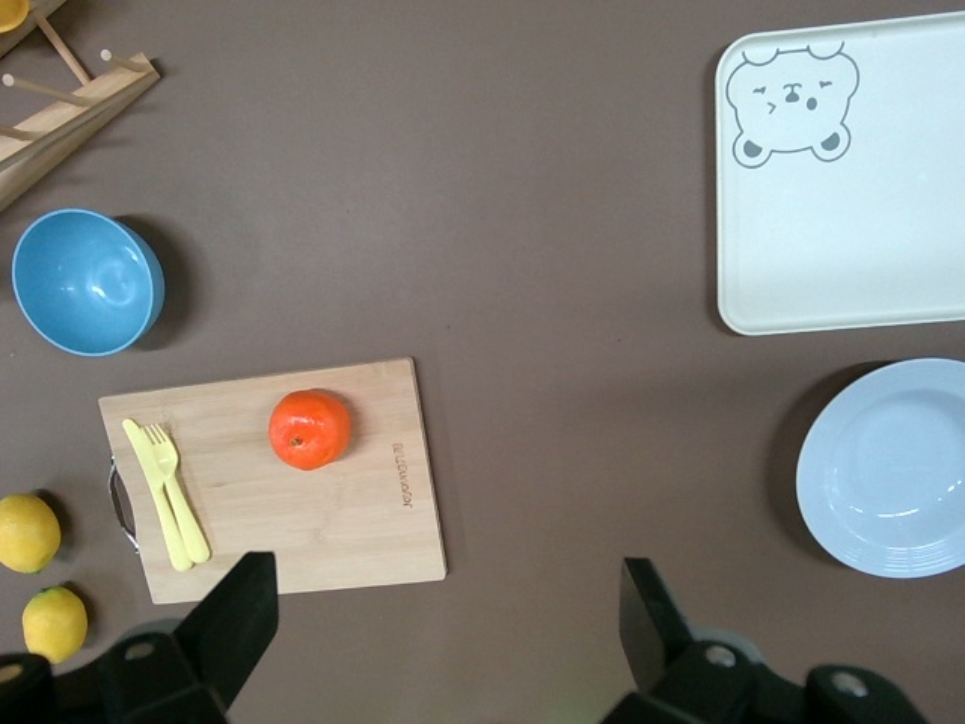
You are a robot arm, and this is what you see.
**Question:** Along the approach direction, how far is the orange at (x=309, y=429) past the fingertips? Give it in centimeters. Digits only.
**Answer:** 36.8

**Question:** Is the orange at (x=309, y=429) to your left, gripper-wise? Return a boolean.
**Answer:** true

